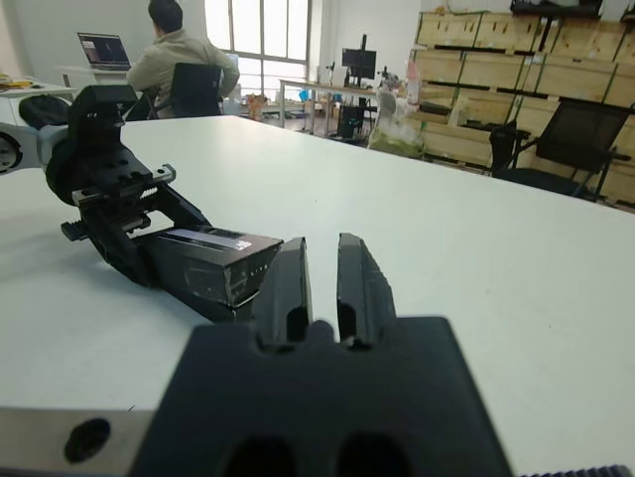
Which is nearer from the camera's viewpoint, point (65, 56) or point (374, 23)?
point (65, 56)

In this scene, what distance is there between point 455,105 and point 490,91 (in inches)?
11.05

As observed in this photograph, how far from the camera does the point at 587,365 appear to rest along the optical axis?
7.75 inches

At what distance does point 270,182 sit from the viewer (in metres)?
0.445

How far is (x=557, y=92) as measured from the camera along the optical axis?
2.128 m

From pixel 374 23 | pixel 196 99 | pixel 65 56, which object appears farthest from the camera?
pixel 374 23

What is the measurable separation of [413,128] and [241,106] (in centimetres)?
220.2

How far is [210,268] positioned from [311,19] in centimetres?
532.5

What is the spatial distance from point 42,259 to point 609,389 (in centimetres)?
42.3

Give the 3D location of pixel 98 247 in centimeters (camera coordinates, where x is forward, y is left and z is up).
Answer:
(22.5, 17.6, 0.5)

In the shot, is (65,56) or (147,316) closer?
(147,316)

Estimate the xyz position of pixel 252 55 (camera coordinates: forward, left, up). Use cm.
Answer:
(394.0, 101.2, 267.9)

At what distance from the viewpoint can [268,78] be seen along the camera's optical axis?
4.229 metres

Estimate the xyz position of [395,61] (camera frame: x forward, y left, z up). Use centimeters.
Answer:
(351.9, -80.9, 232.0)

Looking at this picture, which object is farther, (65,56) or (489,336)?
(65,56)

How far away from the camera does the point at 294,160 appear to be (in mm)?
560

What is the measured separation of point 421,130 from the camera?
2.688m

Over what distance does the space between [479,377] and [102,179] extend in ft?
0.971

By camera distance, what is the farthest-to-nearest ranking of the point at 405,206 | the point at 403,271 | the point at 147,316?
the point at 405,206 > the point at 403,271 > the point at 147,316

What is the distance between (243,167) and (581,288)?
1.556 ft

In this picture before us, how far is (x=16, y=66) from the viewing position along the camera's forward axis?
227.1cm

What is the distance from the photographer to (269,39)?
4.018 m

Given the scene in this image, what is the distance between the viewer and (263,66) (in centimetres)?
408.8
